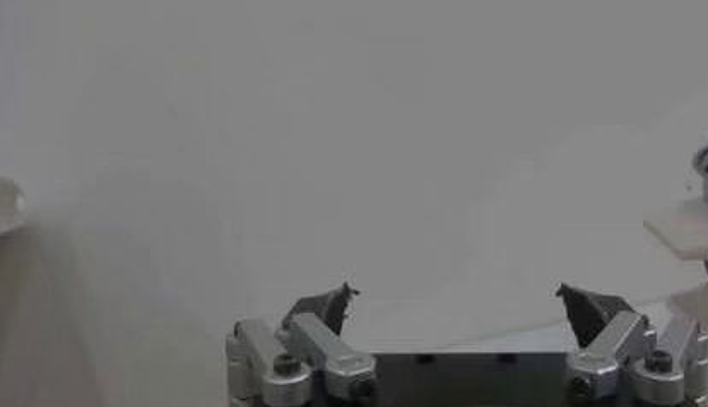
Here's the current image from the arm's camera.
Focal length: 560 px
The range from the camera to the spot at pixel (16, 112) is 660 millimetres.
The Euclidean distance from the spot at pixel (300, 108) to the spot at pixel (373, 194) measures 127 millimetres.
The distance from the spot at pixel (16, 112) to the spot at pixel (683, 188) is 763 millimetres.
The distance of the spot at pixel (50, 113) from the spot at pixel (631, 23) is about 650 millimetres.
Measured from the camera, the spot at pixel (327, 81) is 623 millimetres away.
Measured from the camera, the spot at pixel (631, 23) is 575 millimetres away.
